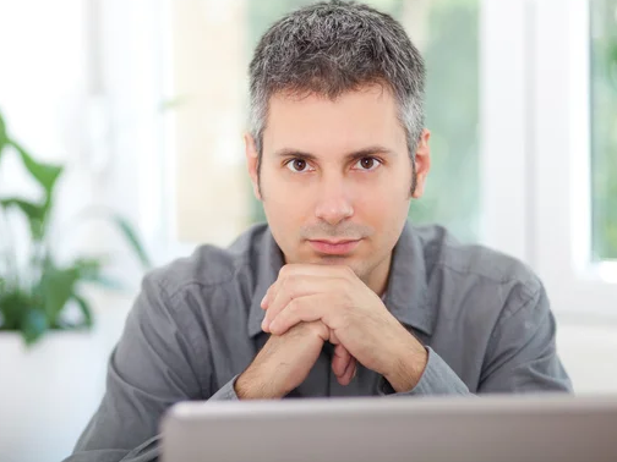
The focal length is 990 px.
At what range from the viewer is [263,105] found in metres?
1.46

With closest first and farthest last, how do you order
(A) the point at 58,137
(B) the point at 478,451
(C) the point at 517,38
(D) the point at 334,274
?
1. (B) the point at 478,451
2. (D) the point at 334,274
3. (C) the point at 517,38
4. (A) the point at 58,137

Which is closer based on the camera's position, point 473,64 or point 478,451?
point 478,451

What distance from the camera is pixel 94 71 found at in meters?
2.63

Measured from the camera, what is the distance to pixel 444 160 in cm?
237

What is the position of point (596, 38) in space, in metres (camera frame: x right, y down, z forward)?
(0.60, -0.40, 2.07)

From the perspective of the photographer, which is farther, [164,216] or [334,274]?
[164,216]

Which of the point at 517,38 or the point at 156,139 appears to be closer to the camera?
the point at 517,38

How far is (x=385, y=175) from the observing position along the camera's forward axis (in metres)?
1.42

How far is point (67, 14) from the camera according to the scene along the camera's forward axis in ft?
8.34

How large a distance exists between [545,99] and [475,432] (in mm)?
1551

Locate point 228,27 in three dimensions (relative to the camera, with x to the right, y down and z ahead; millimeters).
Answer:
(-215, -547, 2654)

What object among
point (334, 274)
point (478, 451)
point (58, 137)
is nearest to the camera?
point (478, 451)

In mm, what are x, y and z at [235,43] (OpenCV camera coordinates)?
(-195, -504, 2652)

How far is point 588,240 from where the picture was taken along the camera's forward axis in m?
2.09

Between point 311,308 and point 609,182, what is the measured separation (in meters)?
1.01

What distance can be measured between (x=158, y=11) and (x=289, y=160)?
138 cm

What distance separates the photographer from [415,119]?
1.50 m

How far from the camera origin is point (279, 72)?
4.69 feet

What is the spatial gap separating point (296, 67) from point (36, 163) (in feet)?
3.08

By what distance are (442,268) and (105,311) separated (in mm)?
1185

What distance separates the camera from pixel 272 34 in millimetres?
1495

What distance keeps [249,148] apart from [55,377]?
846mm
